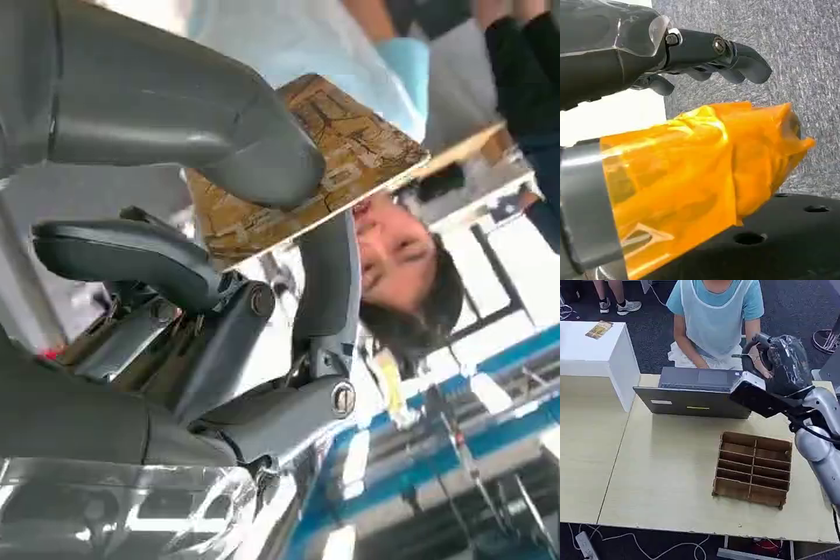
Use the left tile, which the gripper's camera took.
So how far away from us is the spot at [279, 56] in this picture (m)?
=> 0.795 m
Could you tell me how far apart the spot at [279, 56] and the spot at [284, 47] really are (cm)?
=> 1.6 cm
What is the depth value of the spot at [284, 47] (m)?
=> 0.793 m
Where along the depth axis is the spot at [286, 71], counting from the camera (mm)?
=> 794 mm
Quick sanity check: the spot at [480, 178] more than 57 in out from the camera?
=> Yes
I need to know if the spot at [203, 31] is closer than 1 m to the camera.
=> Yes
